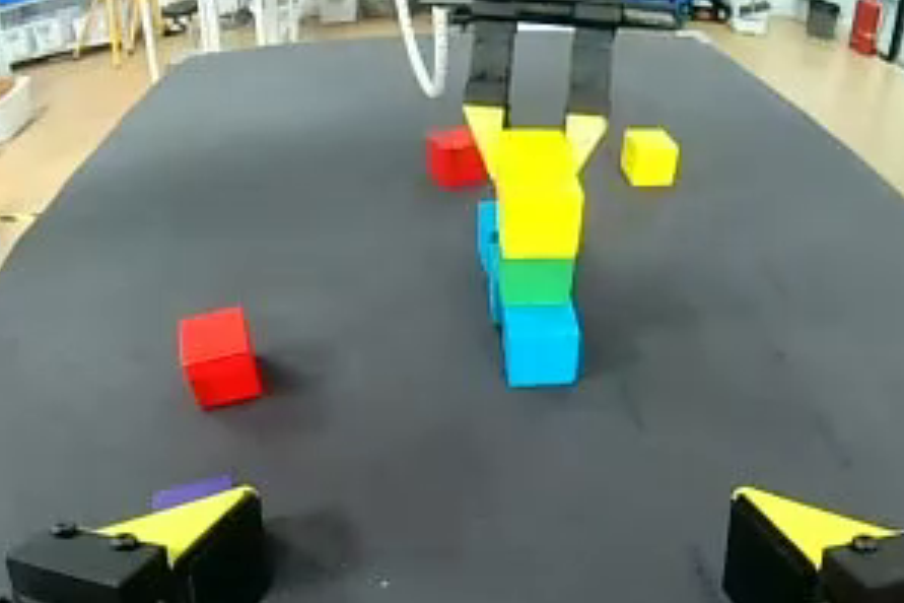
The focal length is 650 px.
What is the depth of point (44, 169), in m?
2.169
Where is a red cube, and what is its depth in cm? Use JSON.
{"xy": [217, 357], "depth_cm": 24.6}
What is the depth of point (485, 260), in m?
0.338
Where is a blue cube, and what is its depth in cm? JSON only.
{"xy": [543, 333], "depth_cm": 27.0}
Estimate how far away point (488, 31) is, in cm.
31.6
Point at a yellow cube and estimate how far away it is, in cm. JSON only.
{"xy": [652, 156], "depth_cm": 42.9}
